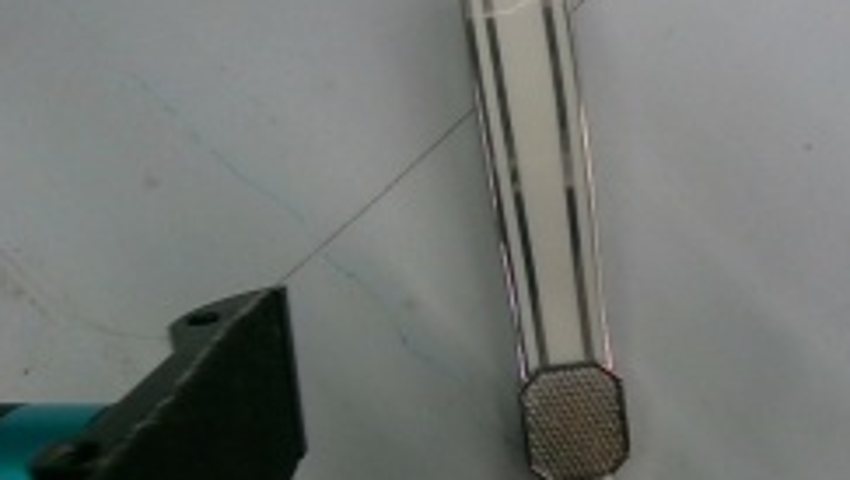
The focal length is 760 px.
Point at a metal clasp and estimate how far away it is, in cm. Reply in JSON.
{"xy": [571, 422], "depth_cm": 11.7}
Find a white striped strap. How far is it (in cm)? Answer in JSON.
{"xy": [536, 225], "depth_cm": 12.1}
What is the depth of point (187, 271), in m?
0.127
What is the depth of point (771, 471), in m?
0.126
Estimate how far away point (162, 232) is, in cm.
12.8
